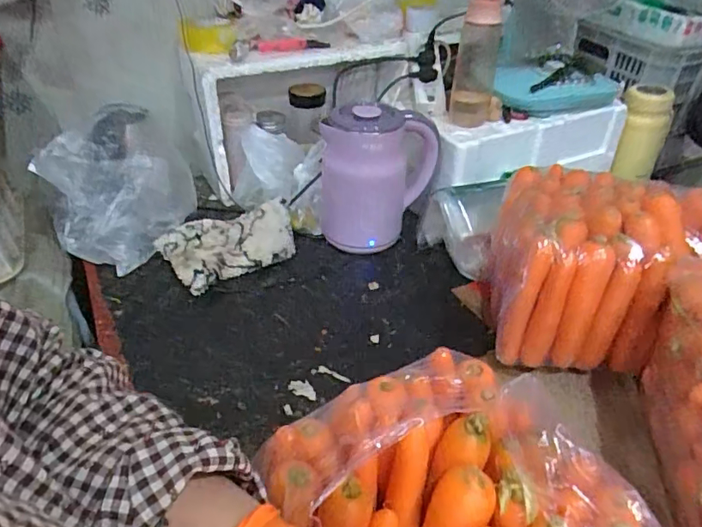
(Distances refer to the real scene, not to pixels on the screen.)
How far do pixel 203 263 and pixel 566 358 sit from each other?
56.7 centimetres

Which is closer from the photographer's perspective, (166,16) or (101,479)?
(101,479)

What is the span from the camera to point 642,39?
1133mm

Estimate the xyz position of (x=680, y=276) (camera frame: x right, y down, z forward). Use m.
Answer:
(0.333, 0.013, 0.526)

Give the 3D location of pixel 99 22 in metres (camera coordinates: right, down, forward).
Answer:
(-0.475, -0.456, 0.988)

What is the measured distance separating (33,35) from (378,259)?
73.3 centimetres

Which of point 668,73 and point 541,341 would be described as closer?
point 541,341

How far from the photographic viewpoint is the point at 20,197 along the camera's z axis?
96.3 cm

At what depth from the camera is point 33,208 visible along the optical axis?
96.8 centimetres

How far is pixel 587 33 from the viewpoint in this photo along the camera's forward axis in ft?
4.524

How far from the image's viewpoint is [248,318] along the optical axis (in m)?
0.838

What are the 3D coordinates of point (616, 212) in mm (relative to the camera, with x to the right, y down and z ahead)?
(315, -61, 619)

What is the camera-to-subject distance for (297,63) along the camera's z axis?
101.5cm

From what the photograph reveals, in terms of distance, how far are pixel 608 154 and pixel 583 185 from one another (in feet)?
1.472

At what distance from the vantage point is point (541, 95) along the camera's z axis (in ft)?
3.227

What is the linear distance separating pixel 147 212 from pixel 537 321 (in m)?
0.651

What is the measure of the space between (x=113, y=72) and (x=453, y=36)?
691 mm

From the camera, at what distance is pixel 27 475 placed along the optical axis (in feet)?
0.766

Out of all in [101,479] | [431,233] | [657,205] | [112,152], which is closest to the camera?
[101,479]

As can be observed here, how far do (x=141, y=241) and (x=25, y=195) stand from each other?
0.298 m

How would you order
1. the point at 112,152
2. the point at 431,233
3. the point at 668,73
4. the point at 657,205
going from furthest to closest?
the point at 668,73
the point at 431,233
the point at 112,152
the point at 657,205

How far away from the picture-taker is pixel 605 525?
1.028ft

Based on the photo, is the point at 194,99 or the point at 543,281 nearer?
the point at 543,281
